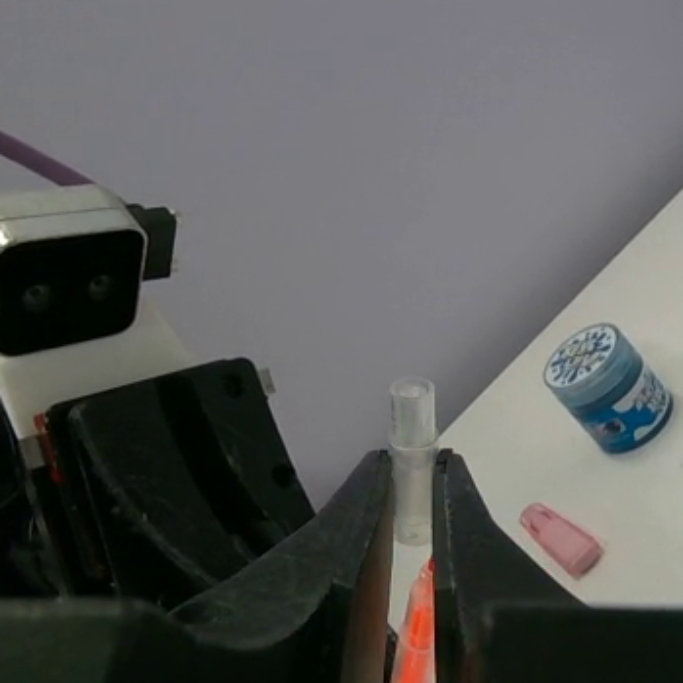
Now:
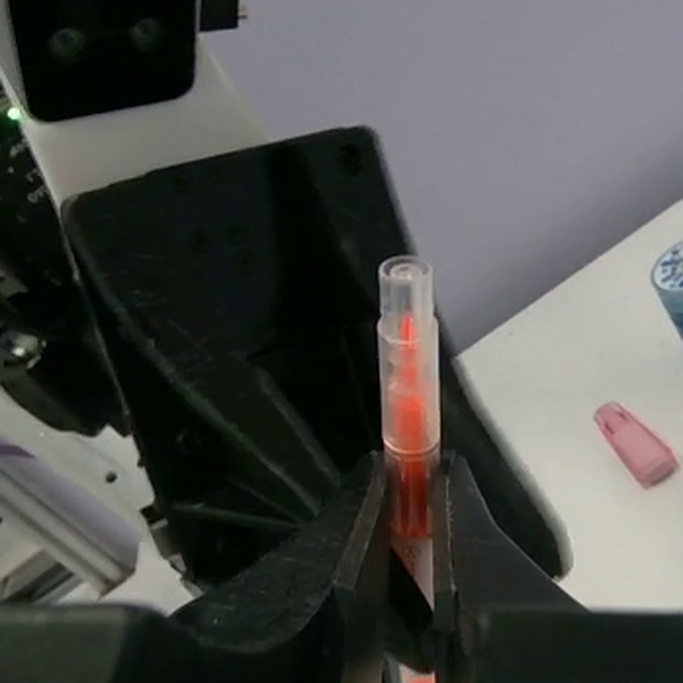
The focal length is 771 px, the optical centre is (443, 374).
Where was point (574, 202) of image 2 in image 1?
[471, 324]
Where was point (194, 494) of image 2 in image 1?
moved
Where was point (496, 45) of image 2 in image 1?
[370, 197]
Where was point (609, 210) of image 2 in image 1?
[505, 325]
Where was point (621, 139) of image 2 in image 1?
[502, 260]
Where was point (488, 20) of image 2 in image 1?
[359, 176]
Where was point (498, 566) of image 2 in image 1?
on the gripper
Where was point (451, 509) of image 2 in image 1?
on the gripper
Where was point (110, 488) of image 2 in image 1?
out of view
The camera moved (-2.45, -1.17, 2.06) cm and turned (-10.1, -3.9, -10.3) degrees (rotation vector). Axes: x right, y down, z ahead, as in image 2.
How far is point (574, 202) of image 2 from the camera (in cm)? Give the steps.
In image 1: (471, 324)
Lens distortion: small
Without the rotation = (471, 324) rotated by (10.1, 3.9, 10.3) degrees = (546, 195)
Disparity in x = 546 - 574 = -28 px
Pixels from centre = 546 - 443 = 103 px
Depth = (focal length × move right - pixels from centre × move ahead) / disparity = (771 × (-2.45) - 103 × 2.06) / (-28) = (-1888.95 - 212.18) / (-28) = -2101.13 / (-28) = 75.0 cm
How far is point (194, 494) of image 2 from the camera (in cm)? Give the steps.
In image 1: it moved, so can't triangulate
Estimated depth ≈ 18.9 cm
